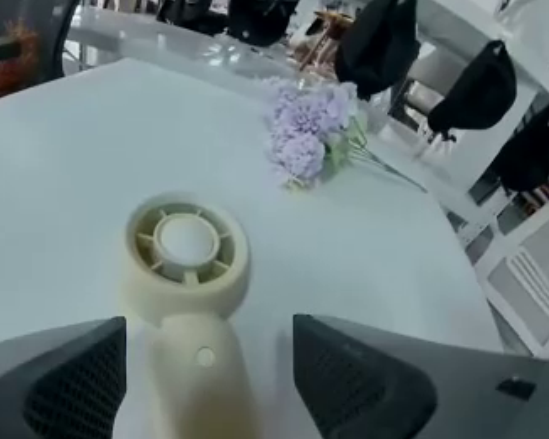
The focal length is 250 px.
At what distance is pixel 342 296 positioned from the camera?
0.19 metres

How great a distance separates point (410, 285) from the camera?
0.24 meters

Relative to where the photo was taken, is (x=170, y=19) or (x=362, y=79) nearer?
(x=362, y=79)

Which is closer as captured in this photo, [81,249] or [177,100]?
[81,249]

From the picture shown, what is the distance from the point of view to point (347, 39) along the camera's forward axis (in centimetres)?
45.3

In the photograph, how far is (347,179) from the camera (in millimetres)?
340

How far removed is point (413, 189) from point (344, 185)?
17.5 cm

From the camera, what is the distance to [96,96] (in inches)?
9.91

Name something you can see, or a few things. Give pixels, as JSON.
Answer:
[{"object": "fan", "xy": [189, 325]}]

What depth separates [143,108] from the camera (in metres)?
0.28

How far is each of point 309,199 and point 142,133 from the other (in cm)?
19.1

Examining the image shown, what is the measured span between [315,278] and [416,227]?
20.5 cm

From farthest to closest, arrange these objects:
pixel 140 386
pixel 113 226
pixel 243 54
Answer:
pixel 243 54
pixel 113 226
pixel 140 386

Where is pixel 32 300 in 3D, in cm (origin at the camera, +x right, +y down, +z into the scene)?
(-12.5, 4.8, 9.5)

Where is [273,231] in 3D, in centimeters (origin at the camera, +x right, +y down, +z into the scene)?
(0.0, 1.0, 21.3)

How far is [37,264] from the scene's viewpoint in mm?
107

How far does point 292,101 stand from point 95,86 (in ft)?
0.91

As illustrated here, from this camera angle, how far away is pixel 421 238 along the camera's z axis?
31.5 cm
